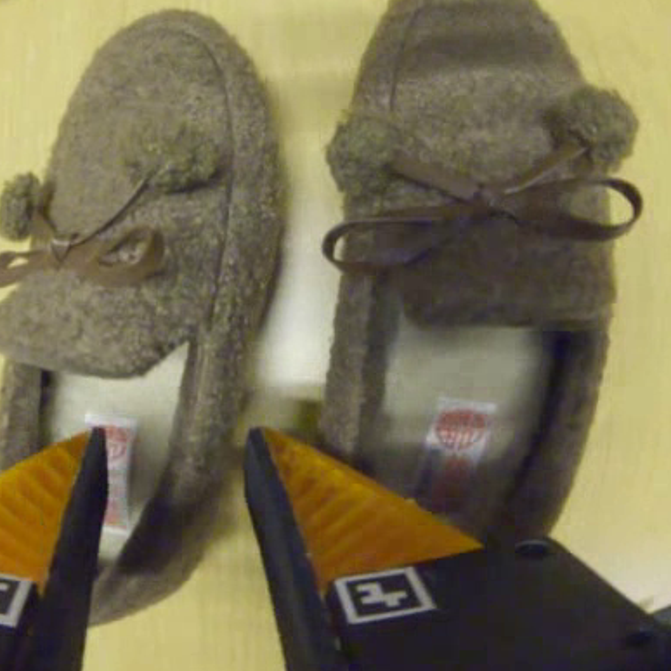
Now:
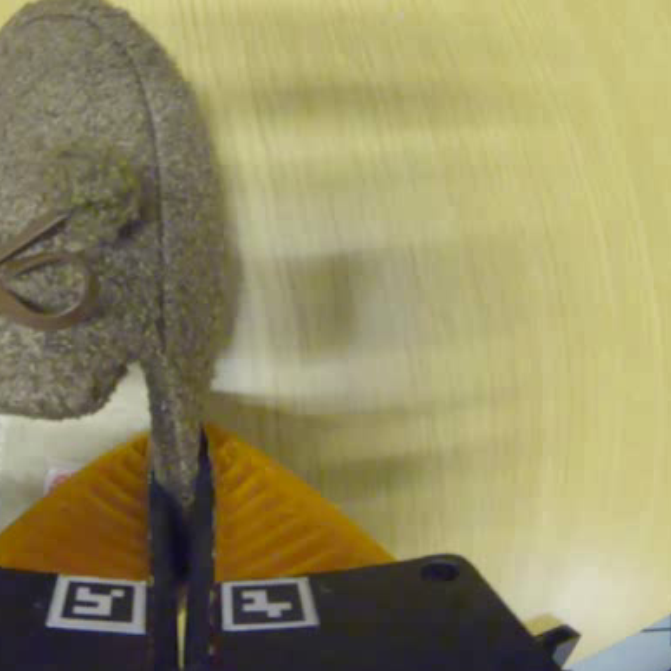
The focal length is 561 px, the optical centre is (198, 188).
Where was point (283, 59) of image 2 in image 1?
[588, 59]
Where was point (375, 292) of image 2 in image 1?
[666, 267]
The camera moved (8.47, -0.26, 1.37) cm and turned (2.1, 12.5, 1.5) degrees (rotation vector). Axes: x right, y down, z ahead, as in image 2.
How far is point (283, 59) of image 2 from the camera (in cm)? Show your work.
In image 1: (588, 59)
Lens distortion: too large to triangulate
Depth by eye ≈ 20.3 cm
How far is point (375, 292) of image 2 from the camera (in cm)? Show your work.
In image 1: (666, 267)
Lens distortion: too large to triangulate
Depth by eye ≈ 17.6 cm
